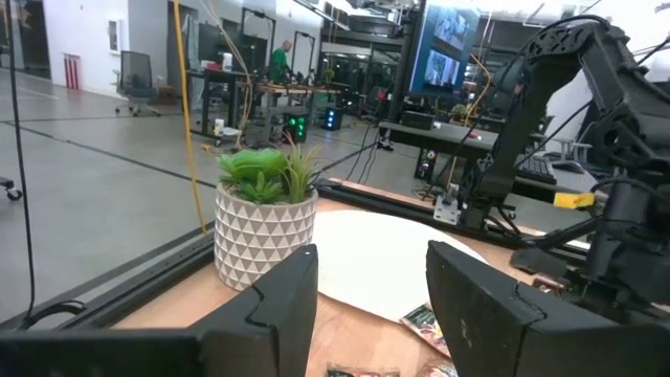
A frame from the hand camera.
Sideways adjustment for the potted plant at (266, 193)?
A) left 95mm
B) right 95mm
A)
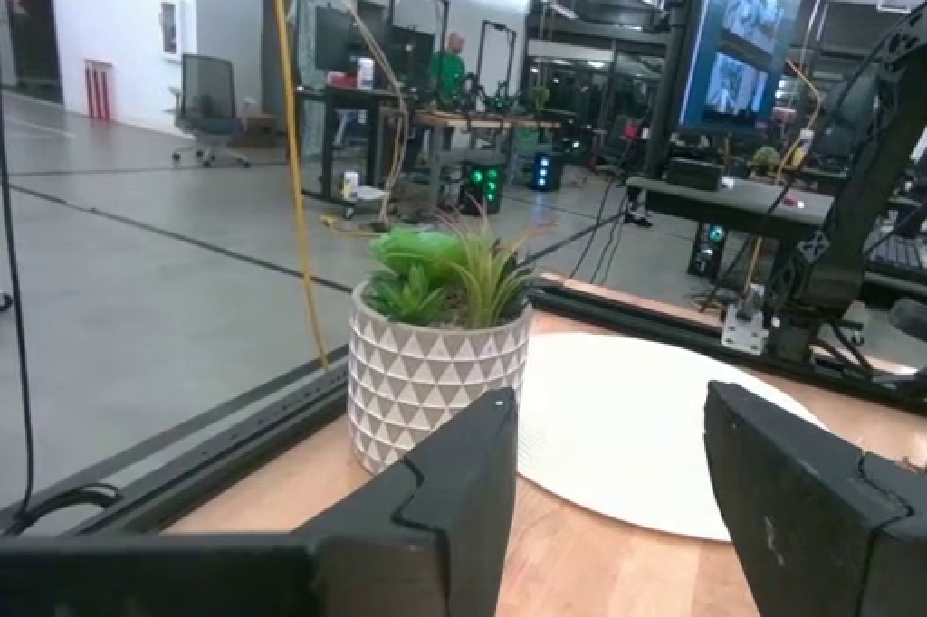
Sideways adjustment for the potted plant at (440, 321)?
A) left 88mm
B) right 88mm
A)
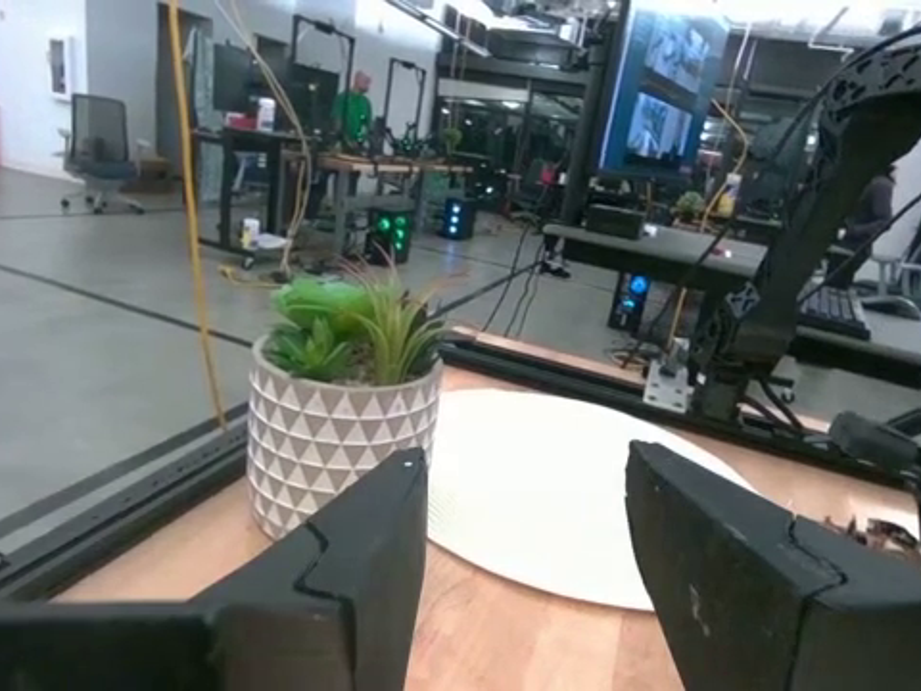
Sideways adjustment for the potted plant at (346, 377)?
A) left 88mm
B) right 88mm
A)
